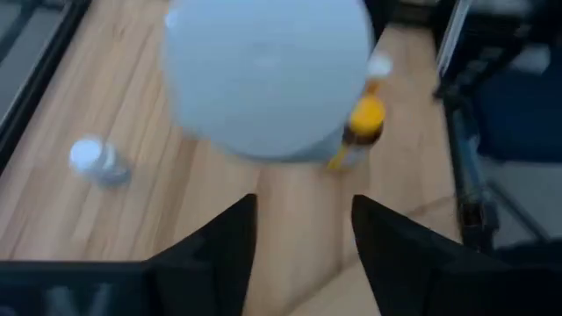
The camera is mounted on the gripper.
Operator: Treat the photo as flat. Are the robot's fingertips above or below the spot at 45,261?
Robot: Above.
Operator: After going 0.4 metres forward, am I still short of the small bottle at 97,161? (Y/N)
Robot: N.
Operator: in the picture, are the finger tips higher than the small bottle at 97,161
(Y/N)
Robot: N.
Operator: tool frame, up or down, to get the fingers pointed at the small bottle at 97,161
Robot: Down.
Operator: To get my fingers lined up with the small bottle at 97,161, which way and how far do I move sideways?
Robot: 0.255 metres to the left.
